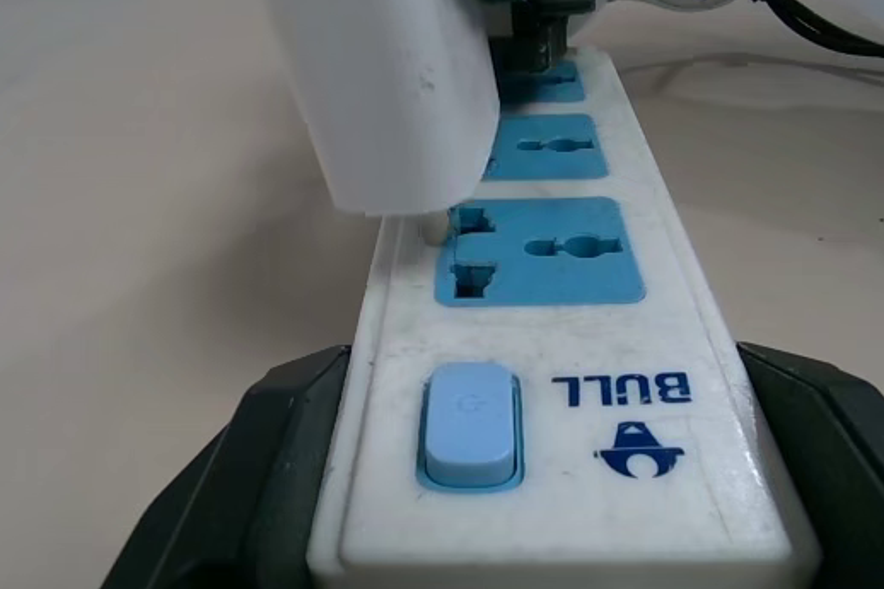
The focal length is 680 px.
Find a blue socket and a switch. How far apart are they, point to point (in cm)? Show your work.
Blue socket: at (546, 251), depth ≈ 12.2 cm
Switch: at (468, 425), depth ≈ 8.1 cm
Gap in the image plane ≈ 2.8 cm
Depth gap = 12.2 − 8.1 = 4.1 cm
Distance = √(gap in the image plane² + depth gap²) = √(2.8² + 4.1²) = 5.0 cm
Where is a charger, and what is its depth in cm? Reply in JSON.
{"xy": [381, 48], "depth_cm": 8.2}
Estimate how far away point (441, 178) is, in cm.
10.3
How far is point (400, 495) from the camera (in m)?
0.077
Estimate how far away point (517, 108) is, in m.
0.170
